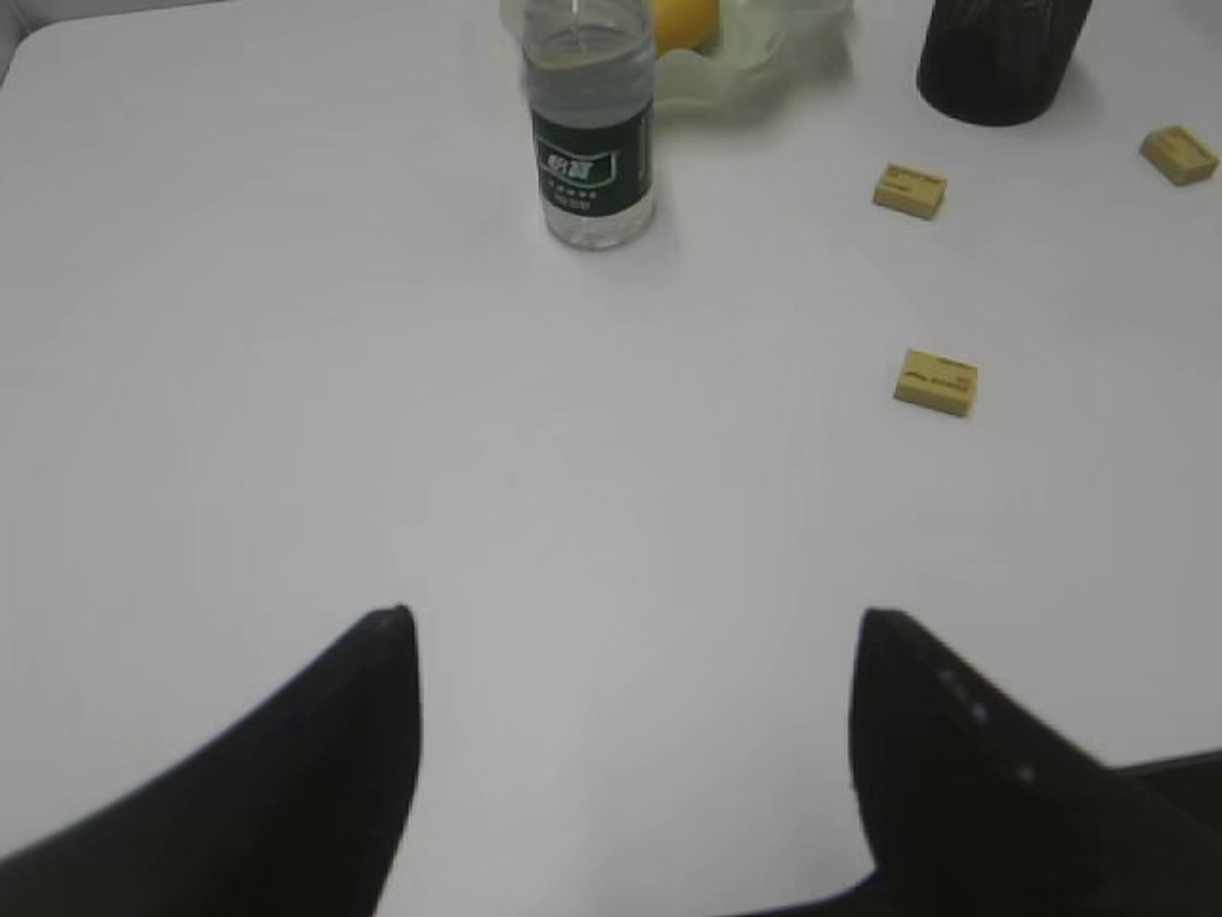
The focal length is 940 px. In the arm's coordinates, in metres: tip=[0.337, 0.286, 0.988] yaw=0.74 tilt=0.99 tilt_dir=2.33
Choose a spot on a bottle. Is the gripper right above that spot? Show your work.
Bottle: at (587, 48)
Going straight down, the gripper lands: below the image
Offset right in the image ≈ -0.020 m
Offset up in the image ≈ 0.320 m
Image right, in the arm's axes = (cos(yaw), sin(yaw)) = (cos(0.74), sin(0.74)) = (0.738, 0.674)
Image up, in the arm's axes = (-sin(yaw), cos(yaw)) = (-0.674, 0.738)
Move = offset right × image right + offset up × image up = -0.020 × (0.738, 0.674) + 0.320 × (-0.674, 0.738) = (-0.230, 0.223) m
Goal = tip + move = (0.337, 0.286) + (-0.230, 0.223) = (0.107, 0.509) m
Distance to move = √((-0.230)² + 0.223²) = 0.320 m
Lined up (within 0.02 m)? 0.320 ≥ 0.02, so no
